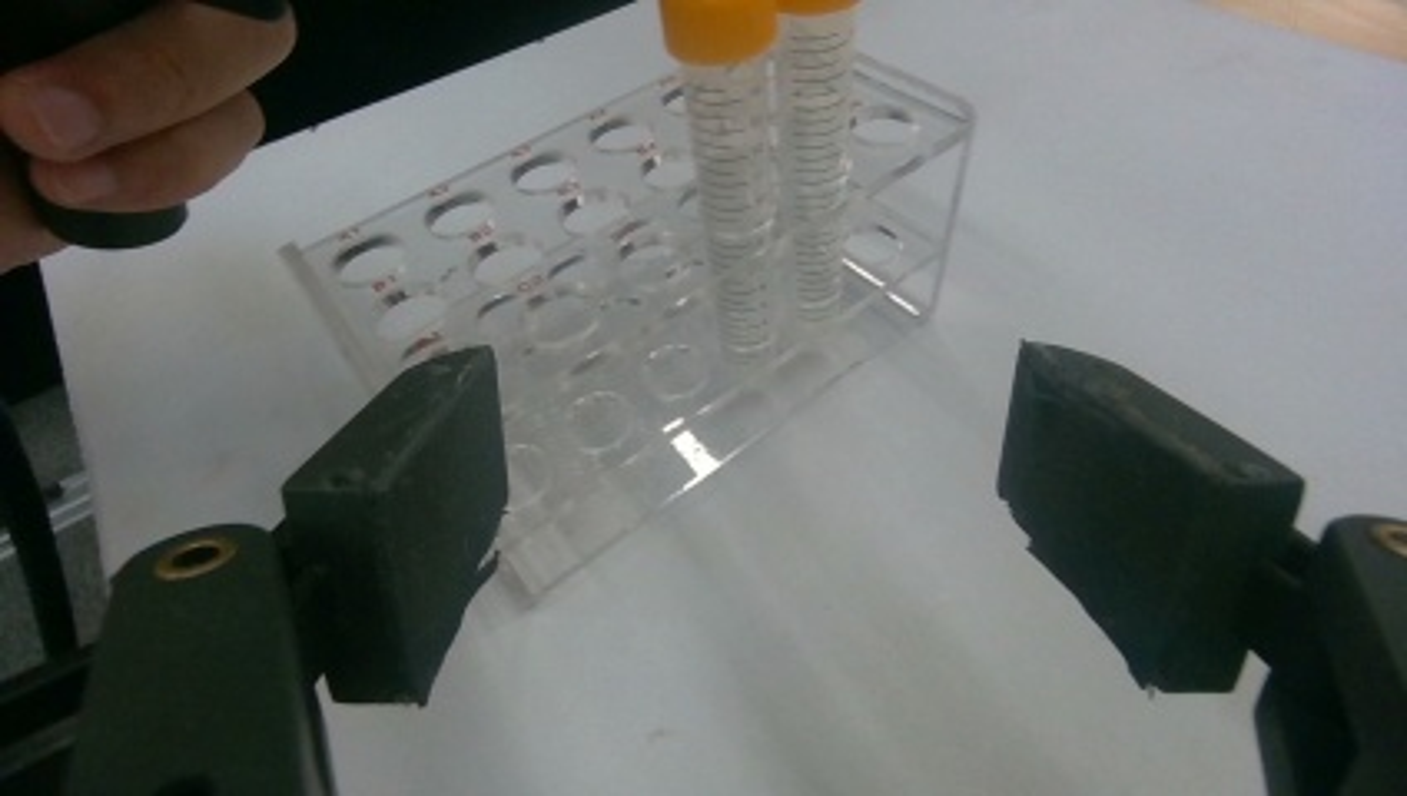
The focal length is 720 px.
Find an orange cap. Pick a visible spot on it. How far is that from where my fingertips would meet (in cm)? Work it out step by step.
Where the fingertips would meet: at (759, 440), depth ≈ 11.2 cm
Orange cap: at (725, 38), depth ≈ 12.2 cm
Ahead = object depth - fingertip depth = 12.2 - 11.2 = 1.0 cm
Right of the fingertips ≈ -0.5 cm
Down from the fingertips ≈ -6.7 cm
Total distance = √(ahead² + right² + down²) = √(1.0² + (-0.5)² + (-6.7)²) = 6.8 cm
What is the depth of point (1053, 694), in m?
0.159
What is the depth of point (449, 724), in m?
0.168
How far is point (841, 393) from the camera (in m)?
0.217
